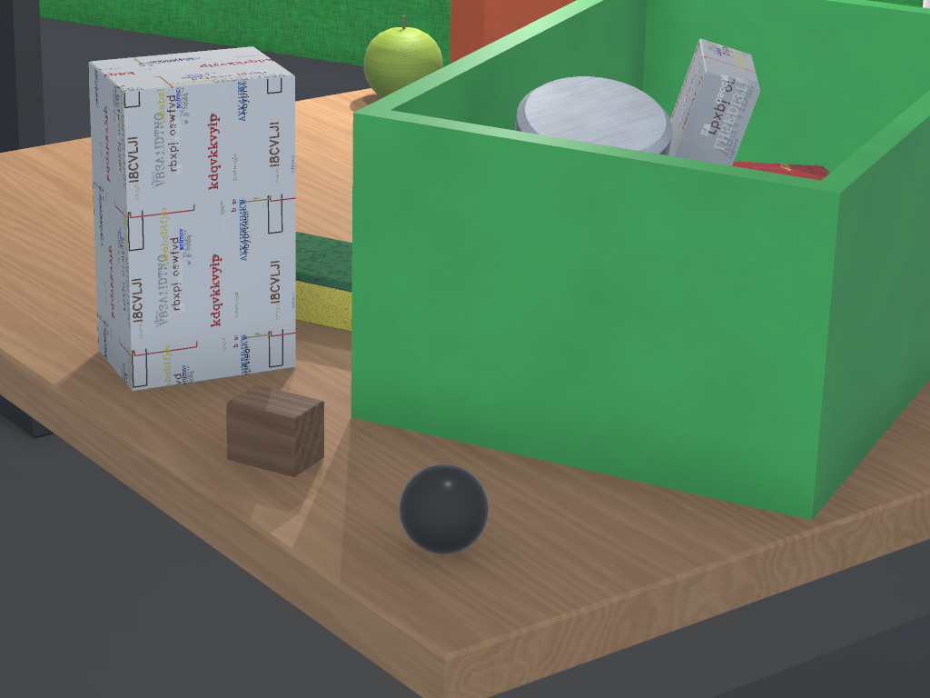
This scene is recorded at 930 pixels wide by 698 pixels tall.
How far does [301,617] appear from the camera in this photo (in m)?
2.395

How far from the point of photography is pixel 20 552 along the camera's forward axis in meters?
2.513

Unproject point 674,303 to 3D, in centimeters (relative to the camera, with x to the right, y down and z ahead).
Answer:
(10.3, -2.3, 118.4)

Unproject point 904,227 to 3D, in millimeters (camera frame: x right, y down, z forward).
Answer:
(228, -63, 1246)

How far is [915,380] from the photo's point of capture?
1.333 meters

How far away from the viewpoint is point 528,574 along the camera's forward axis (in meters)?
1.127

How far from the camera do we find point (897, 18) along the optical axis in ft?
4.812

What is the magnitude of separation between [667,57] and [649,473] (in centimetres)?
40.9

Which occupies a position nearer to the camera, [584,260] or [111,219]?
[584,260]

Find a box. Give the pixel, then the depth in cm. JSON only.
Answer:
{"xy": [193, 215], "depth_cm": 129.7}

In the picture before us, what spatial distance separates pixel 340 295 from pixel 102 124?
0.183 m

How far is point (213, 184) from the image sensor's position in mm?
1295

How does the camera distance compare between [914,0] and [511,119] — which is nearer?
[511,119]

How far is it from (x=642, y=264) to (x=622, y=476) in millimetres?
116

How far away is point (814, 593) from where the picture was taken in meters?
2.468

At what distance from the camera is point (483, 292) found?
1.231m

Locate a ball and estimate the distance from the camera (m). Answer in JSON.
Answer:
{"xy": [443, 509], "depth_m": 1.120}

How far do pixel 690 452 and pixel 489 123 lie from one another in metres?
0.251
